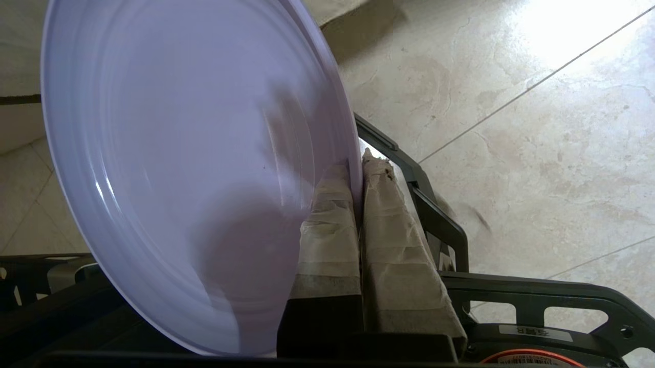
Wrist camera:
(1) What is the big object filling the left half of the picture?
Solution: It is a pale purple plate or shallow dish.
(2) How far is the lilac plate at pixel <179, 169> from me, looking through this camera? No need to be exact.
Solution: 19 cm
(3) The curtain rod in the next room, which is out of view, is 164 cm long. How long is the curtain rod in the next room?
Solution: 164 cm
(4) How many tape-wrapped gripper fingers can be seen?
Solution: Two
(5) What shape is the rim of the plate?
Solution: The rim is rounded, looking like an oval from this angle.
